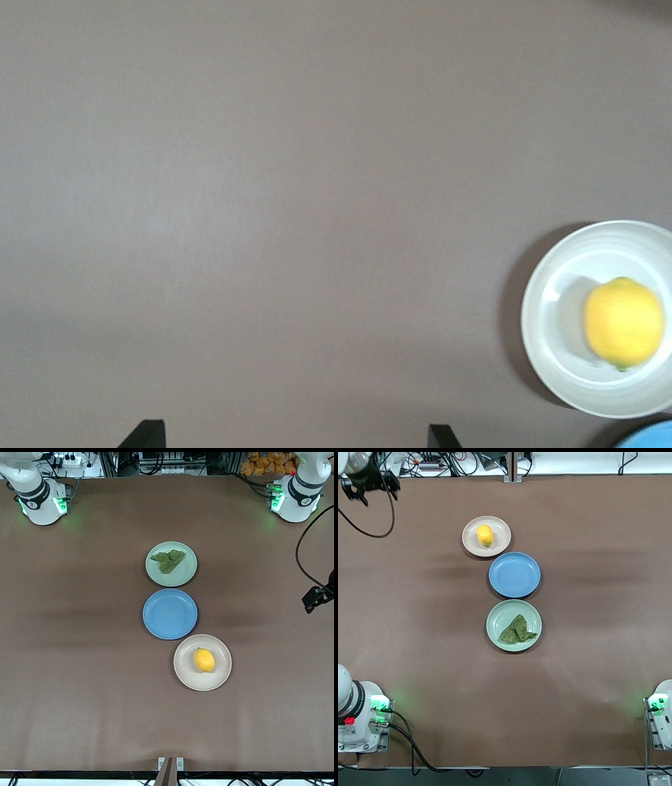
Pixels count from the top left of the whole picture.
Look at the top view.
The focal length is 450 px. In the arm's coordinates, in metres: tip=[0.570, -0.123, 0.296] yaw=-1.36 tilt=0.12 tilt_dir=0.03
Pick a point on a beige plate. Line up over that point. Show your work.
Beige plate: at (544, 341)
Spot straight below the gripper: (310, 346)
Gap right in the image: about 0.240 m
Gap up in the image: about 0.001 m
Image right, in the arm's axes = (cos(yaw), sin(yaw)) = (cos(-1.36), sin(-1.36)) = (0.209, -0.978)
Image up, in the arm's axes = (-sin(yaw), cos(yaw)) = (0.978, 0.209)
Move = gap right * image right + gap up * image up = 0.240 * (0.209, -0.978) + 0.001 * (0.978, 0.209) = (0.051, -0.235) m
New position = tip + move = (0.570, -0.123) + (0.051, -0.235) = (0.621, -0.358) m
Length of the move = sqrt(0.051^2 + (-0.235)^2) = 0.240 m
Already lined up (within 0.02 m)? 0.240 >= 0.02, so no
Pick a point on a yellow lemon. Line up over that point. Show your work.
Yellow lemon: at (623, 323)
Spot straight below the gripper: (310, 346)
Gap right in the image: about 0.288 m
Gap up in the image: about 0.022 m
Image right, in the arm's axes = (cos(yaw), sin(yaw)) = (cos(-1.36), sin(-1.36)) = (0.209, -0.978)
Image up, in the arm's axes = (-sin(yaw), cos(yaw)) = (0.978, 0.209)
Move = gap right * image right + gap up * image up = 0.288 * (0.209, -0.978) + 0.022 * (0.978, 0.209) = (0.082, -0.277) m
New position = tip + move = (0.570, -0.123) + (0.082, -0.277) = (0.652, -0.400) m
Length of the move = sqrt(0.082^2 + (-0.277)^2) = 0.289 m
Already lined up (within 0.02 m)? 0.289 >= 0.02, so no
